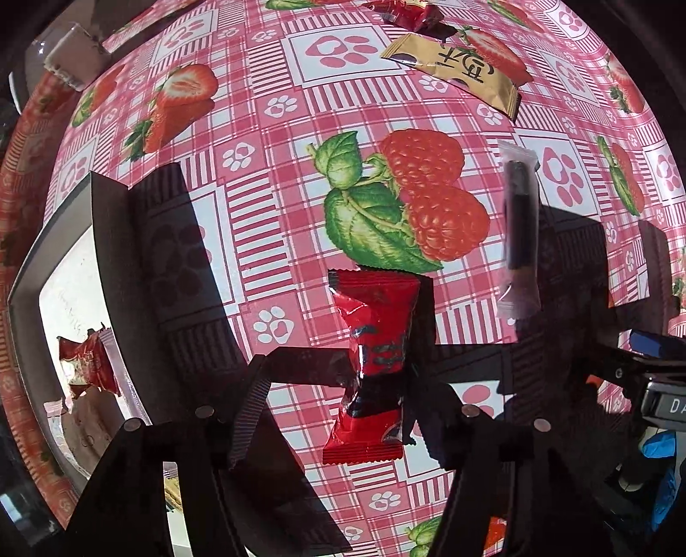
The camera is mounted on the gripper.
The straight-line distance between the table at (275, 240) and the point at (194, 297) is 48 mm.
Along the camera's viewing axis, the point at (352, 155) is 108 mm out.
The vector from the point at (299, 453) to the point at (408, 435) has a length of 53 mm.
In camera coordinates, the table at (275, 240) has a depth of 110 mm.
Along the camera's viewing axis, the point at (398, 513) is 107 mm out.
